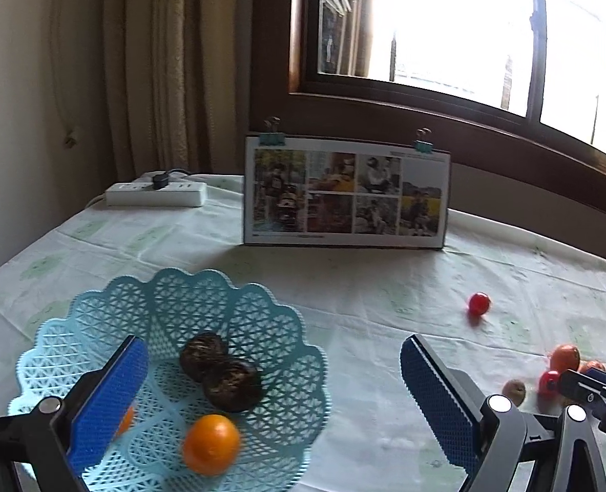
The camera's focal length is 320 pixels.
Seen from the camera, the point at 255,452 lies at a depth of 16.7 centimeters.
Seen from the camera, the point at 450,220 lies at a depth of 50.6 centimeters.
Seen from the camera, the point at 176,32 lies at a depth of 58.1 centimeters.
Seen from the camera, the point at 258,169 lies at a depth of 39.1 centimeters.
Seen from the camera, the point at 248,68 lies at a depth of 76.5 centimeters.
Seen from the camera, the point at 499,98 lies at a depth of 78.4 centimeters.
